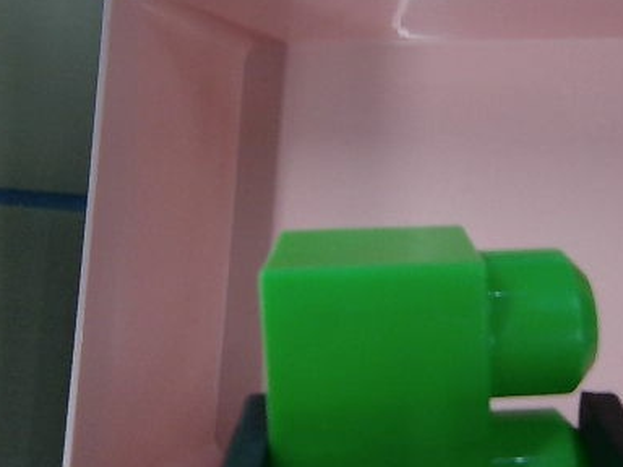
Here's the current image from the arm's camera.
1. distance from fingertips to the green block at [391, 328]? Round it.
I estimate 5 centimeters.
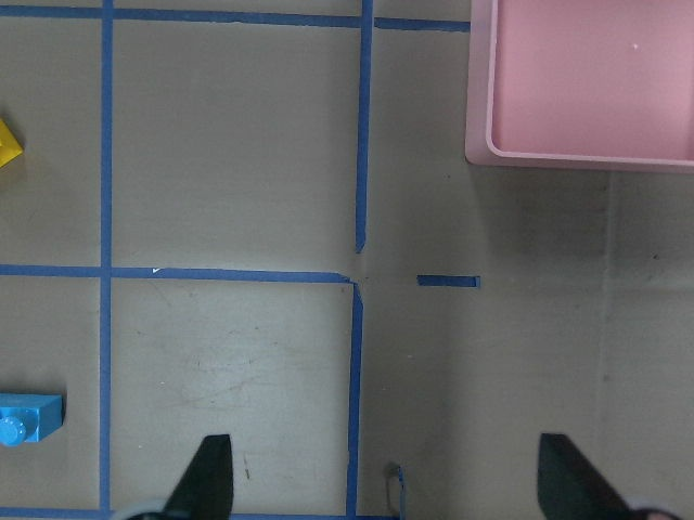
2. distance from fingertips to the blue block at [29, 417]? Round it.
I estimate 42 centimeters.
